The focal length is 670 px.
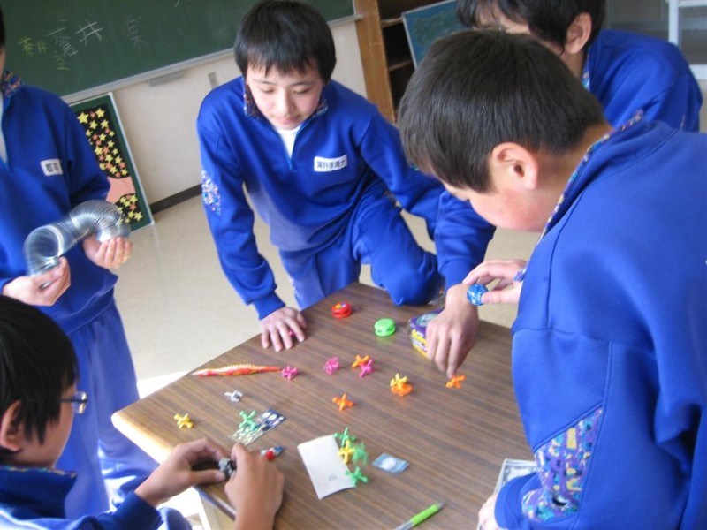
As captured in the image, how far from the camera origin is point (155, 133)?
4254 millimetres

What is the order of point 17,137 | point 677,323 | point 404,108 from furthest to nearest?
point 17,137, point 404,108, point 677,323

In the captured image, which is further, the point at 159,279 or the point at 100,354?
the point at 159,279

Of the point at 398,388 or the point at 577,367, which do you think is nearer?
the point at 577,367

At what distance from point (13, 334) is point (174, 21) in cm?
363

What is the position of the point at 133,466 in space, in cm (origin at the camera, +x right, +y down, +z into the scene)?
(-63, 58, 191)

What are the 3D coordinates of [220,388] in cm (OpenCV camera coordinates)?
(-25, 23, 124)

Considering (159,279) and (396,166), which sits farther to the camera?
(159,279)

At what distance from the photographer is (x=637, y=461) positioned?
0.65 metres

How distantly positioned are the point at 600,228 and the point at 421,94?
10.8 inches

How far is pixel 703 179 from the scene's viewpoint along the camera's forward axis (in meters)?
0.68

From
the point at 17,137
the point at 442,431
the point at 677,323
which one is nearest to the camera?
the point at 677,323

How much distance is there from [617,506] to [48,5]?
3.83 m

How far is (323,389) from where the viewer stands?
1.18m

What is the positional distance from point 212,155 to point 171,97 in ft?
9.32

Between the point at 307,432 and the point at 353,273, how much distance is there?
0.92 m

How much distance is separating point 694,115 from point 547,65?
844mm

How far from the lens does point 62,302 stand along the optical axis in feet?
5.21

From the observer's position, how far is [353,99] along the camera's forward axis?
172 cm

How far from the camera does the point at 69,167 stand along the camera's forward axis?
168 cm

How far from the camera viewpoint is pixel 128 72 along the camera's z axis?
3.96 m

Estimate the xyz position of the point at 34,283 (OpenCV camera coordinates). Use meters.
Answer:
(-0.68, 0.04, 1.42)

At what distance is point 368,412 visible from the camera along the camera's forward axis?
3.61 ft
